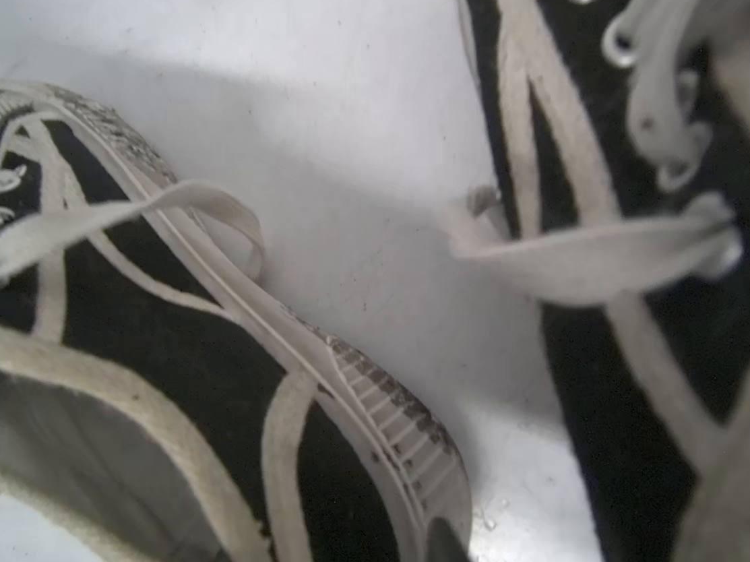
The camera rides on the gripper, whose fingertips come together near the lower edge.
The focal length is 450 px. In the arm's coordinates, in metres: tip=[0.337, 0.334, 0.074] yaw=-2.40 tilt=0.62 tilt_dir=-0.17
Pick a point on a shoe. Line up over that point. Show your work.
Shoe: at (94, 376)
Going straight down, the gripper lands at: (346, 545)
Error right in the image ≈ -0.047 m
Error up in the image ≈ 0.033 m
Image right, in the arm's axes = (cos(yaw), sin(yaw)) = (cos(-2.40), sin(-2.40)) = (-0.737, -0.675)
Image up, in the arm's axes = (-sin(yaw), cos(yaw)) = (0.675, -0.737)
Move = error right · image right + error up · image up = -0.047 · (-0.737, -0.675) + 0.033 · (0.675, -0.737) = (0.057, 0.007) m
New position = tip + move = (0.337, 0.334) + (0.057, 0.007) = (0.394, 0.341) m
Length of the move = √(0.057² + 0.007²) = 0.057 m
Lined up before the move (within 0.02 m)? 0.057 ≥ 0.02, so no
